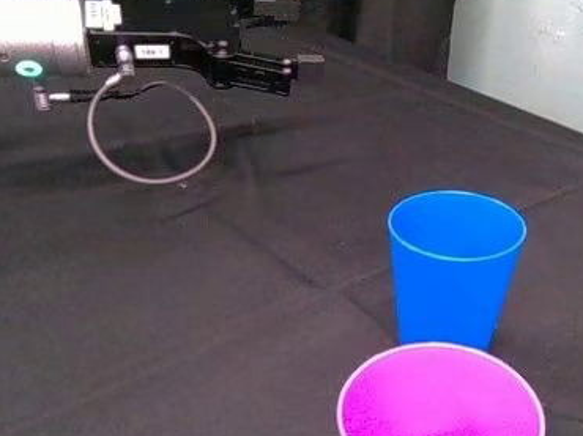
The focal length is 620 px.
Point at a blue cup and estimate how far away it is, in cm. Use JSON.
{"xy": [456, 240], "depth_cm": 32.3}
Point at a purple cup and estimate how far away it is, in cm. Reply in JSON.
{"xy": [441, 424], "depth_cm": 23.6}
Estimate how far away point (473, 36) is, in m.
1.014
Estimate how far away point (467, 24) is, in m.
1.014
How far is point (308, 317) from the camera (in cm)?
35.9
